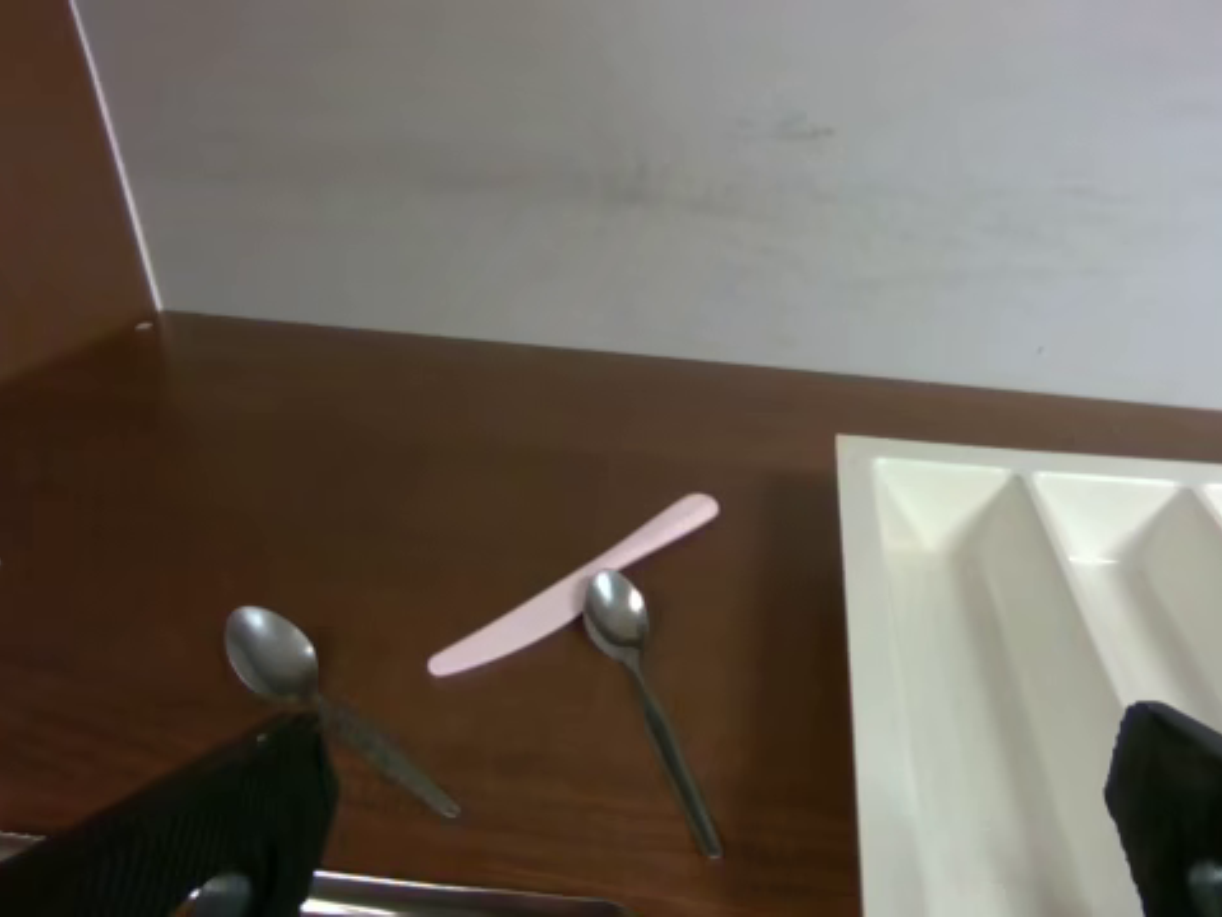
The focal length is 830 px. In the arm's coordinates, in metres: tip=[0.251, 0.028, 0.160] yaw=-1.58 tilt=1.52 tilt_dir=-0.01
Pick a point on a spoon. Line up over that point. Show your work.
Spoon: at (271, 648)
Where the gripper would land: below the picture
Error right in the picture ≈ -0.171 m
Error up in the picture ≈ 0.176 m
Picture right, in the arm's axes = (cos(yaw), sin(yaw)) = (cos(-1.58), sin(-1.58)) = (-0.009, -1.000)
Picture up, in the arm's axes = (-sin(yaw), cos(yaw)) = (1.000, -0.009)
Move = error right × picture right + error up × picture up = -0.171 × (-0.009, -1.000) + 0.176 × (1.000, -0.009) = (0.178, 0.169) m
Target = tip + move = (0.251, 0.028) + (0.178, 0.169) = (0.429, 0.197) m
Distance to move = √(0.178² + 0.169²) = 0.245 m
Lined up before the move (within 0.02 m)? 0.245 ≥ 0.02, so no
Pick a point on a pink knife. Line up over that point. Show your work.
Pink knife: at (548, 612)
Where the gripper would land: below the picture
Error right in the picture ≈ -0.072 m
Error up in the picture ≈ 0.222 m
Picture right, in the arm's axes = (cos(yaw), sin(yaw)) = (cos(-1.58), sin(-1.58)) = (-0.009, -1.000)
Picture up, in the arm's axes = (-sin(yaw), cos(yaw)) = (1.000, -0.009)
Move = error right × picture right + error up × picture up = -0.072 × (-0.009, -1.000) + 0.222 × (1.000, -0.009) = (0.223, 0.070) m
Target = tip + move = (0.251, 0.028) + (0.223, 0.070) = (0.474, 0.098) m
Distance to move = √(0.223² + 0.070²) = 0.234 m
Lined up before the move (within 0.02 m)? 0.234 ≥ 0.02, so no
